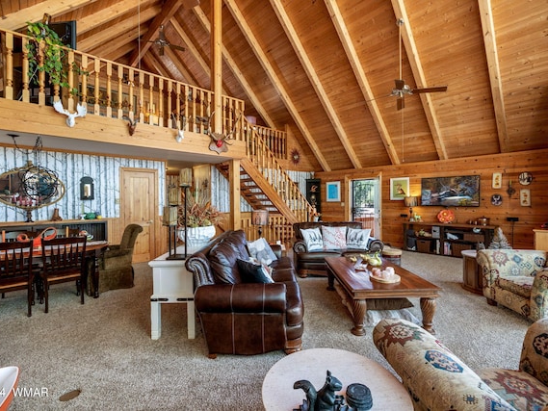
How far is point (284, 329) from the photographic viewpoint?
88.8 inches

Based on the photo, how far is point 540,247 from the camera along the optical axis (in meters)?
4.86

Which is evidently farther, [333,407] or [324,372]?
[324,372]

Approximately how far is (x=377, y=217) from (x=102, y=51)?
8.26 meters

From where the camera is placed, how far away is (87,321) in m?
3.15

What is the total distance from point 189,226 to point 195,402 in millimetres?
1721

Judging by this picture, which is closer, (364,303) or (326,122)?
(364,303)

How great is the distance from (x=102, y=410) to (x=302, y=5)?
6601 mm

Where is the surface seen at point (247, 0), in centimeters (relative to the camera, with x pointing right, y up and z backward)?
(-54, 435, -581)

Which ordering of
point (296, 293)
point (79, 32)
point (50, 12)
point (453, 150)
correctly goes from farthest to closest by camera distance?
point (453, 150)
point (79, 32)
point (50, 12)
point (296, 293)

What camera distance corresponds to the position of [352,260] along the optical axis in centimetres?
381

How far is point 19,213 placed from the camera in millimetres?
5033

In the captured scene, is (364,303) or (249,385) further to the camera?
(364,303)

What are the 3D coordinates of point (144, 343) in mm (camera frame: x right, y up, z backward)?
(-1223, -1308, -2624)

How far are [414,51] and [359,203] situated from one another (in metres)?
4.68

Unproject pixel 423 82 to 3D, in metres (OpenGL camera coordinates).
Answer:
(2.92, 2.41, -5.29)

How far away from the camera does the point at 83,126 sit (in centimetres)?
379

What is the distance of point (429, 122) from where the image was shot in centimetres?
593

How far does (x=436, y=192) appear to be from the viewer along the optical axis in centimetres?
676

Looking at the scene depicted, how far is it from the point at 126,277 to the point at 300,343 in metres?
3.17

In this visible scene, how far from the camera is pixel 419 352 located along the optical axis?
120 cm

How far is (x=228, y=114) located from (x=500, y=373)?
5.60 m

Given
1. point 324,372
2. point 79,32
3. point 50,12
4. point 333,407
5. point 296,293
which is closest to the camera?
point 333,407
